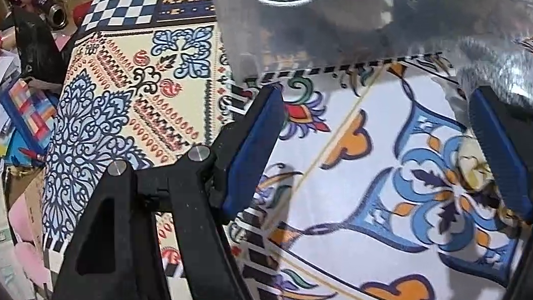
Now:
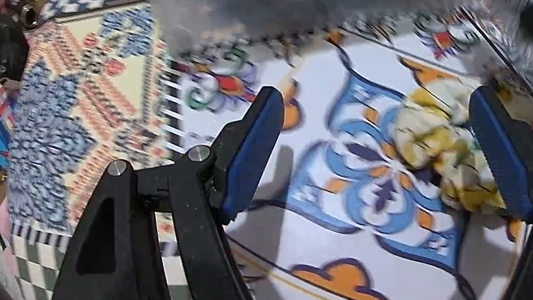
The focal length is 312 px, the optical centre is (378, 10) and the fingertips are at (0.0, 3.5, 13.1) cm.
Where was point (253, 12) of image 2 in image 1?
[318, 42]
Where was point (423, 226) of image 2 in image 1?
[480, 244]
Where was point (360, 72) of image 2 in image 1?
[423, 103]
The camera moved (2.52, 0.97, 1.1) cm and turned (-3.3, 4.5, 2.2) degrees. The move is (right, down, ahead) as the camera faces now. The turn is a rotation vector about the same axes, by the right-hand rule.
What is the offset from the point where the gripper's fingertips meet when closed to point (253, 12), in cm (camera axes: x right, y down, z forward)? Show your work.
Match in image 1: (318, 42)
Lens distortion: too large to triangulate
Estimated depth ≈ 16.8 cm
Right of the camera ≈ -7.1 cm
Down from the camera ≈ 0.1 cm
From the fingertips = (right, down, depth) − fingertips = (-7.1, 0.1, 16.8) − (0.0, 3.5, 13.1) = (-7.1, -3.4, 3.7) cm
Between the fingers? no
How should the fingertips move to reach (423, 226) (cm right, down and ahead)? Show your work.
Match in image 1: (480, 244)
Lens distortion: too large to triangulate
Estimated depth ≈ 11.5 cm
Right of the camera ≈ 2.0 cm
Down from the camera ≈ 9.8 cm
From the fingertips = (right, down, depth) − fingertips = (2.0, 9.8, 11.5) − (0.0, 3.5, 13.1) = (2.0, 6.3, -1.6) cm
Between the fingers? no
